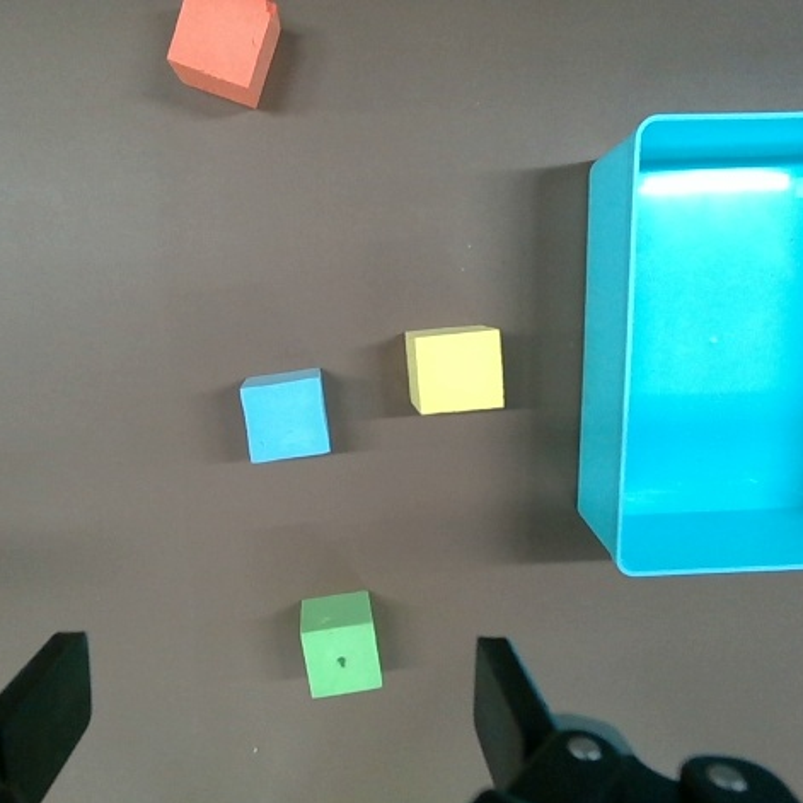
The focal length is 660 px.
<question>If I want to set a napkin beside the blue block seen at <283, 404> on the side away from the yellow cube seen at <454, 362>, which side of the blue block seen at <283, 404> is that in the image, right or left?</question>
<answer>left</answer>
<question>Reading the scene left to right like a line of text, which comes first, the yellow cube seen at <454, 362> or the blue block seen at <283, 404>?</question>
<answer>the blue block</answer>
